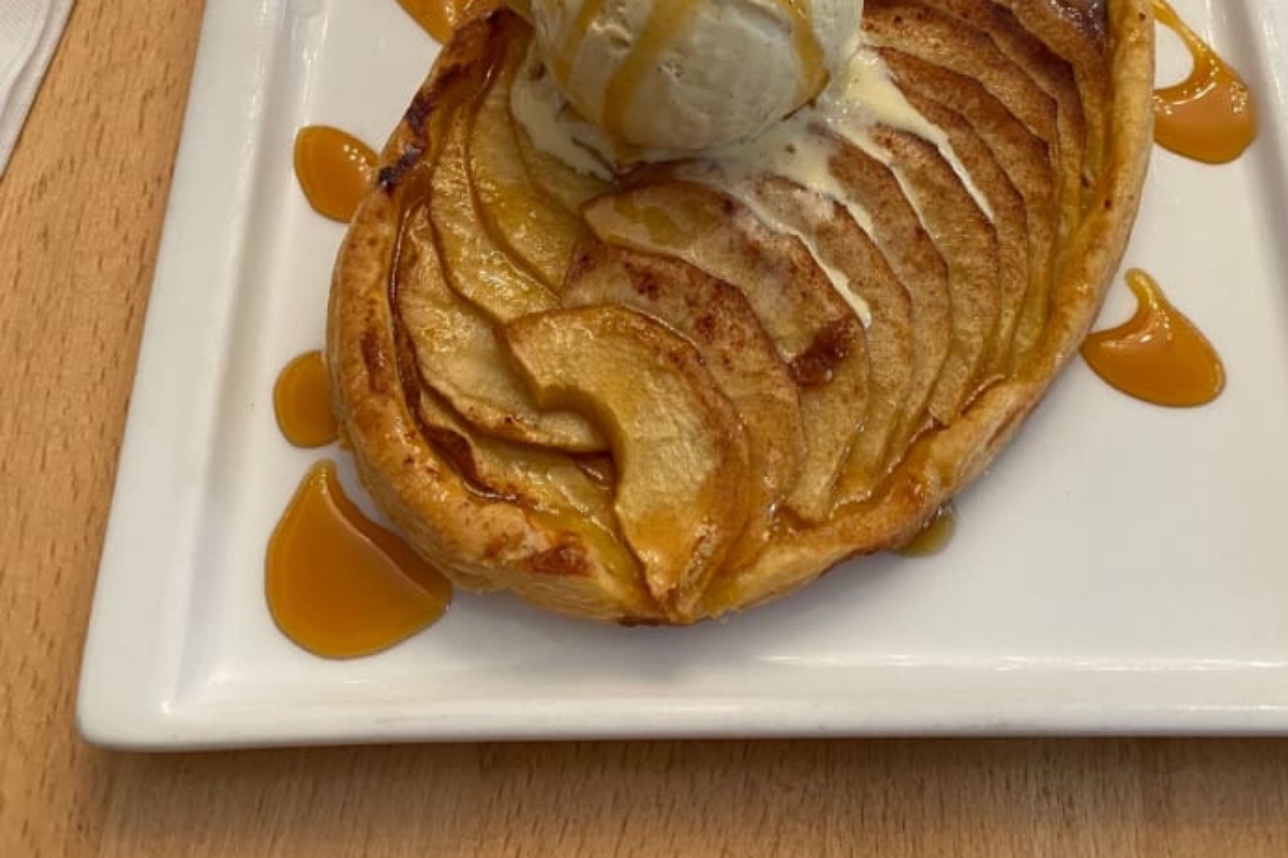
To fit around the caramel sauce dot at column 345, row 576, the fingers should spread 30 millimetres.
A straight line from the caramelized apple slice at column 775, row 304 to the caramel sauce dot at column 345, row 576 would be 89 millimetres long.
